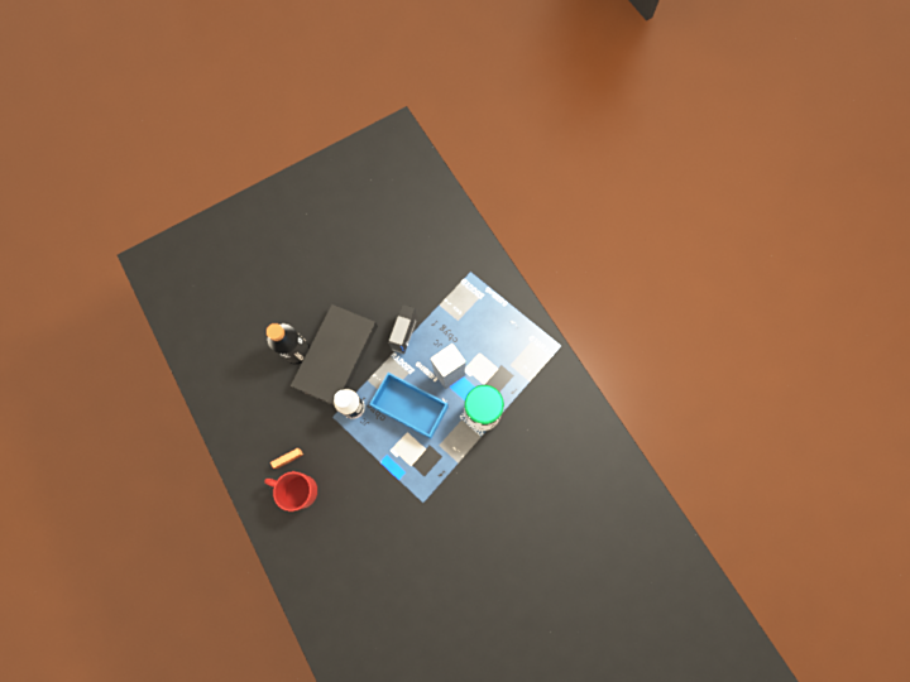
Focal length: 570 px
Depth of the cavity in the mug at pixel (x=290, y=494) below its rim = 6cm
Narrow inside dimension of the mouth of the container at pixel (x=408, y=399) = 7cm
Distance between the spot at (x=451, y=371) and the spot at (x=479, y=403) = 8cm
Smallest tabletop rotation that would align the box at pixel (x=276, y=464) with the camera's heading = 66°
